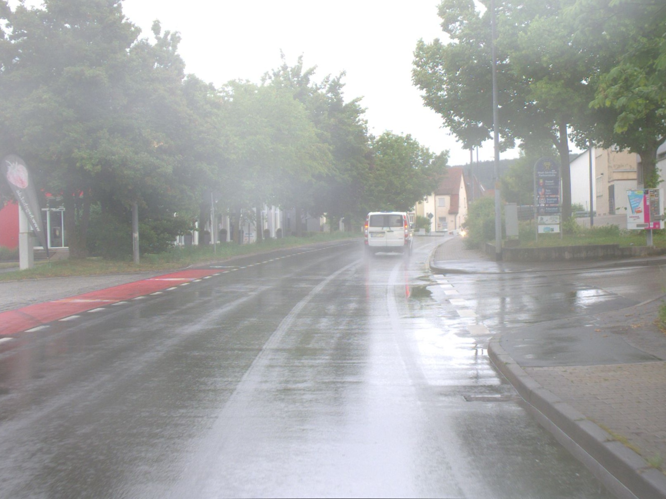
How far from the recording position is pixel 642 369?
43.6 ft

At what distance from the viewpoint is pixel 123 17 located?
4169cm

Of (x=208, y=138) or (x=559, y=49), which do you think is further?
(x=208, y=138)

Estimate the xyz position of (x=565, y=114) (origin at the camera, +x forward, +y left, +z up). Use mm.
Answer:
(42870, -7003, 4020)

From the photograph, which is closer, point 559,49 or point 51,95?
point 559,49

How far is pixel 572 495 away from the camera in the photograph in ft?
26.3

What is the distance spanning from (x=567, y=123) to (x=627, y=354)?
986 inches

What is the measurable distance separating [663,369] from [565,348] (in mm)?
2263

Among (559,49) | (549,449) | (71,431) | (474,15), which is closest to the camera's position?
(549,449)

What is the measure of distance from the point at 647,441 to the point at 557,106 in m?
35.2

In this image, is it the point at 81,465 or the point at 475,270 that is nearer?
the point at 81,465

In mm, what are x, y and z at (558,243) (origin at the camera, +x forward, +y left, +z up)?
(39554, -6268, 160)

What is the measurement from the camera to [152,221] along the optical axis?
45574mm

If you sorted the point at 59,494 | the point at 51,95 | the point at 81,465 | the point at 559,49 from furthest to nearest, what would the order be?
1. the point at 51,95
2. the point at 559,49
3. the point at 81,465
4. the point at 59,494

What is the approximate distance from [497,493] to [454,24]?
36.3 meters

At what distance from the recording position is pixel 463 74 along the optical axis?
42653 mm

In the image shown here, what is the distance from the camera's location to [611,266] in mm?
34651

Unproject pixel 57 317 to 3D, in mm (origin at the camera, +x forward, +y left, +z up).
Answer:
(22471, 4344, -1059)

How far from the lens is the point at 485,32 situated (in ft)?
139

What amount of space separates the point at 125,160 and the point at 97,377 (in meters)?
6.33

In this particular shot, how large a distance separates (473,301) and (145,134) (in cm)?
1893

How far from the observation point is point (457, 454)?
9.58m

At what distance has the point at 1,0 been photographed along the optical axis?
42.6 metres
